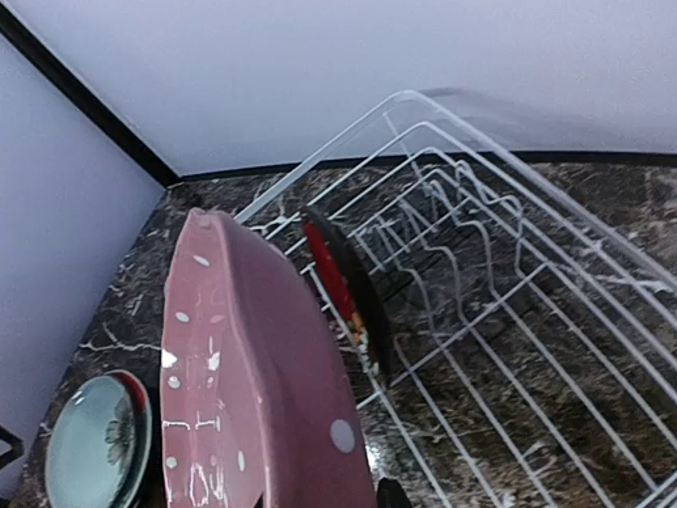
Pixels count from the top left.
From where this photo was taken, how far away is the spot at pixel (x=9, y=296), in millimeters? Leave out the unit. 618
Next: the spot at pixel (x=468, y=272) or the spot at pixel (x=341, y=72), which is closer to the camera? spot at pixel (x=468, y=272)
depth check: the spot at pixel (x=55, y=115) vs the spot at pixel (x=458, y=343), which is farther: spot at pixel (x=55, y=115)
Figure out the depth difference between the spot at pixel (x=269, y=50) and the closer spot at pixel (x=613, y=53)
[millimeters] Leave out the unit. 169
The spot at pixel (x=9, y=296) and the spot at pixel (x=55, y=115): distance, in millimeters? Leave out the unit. 328
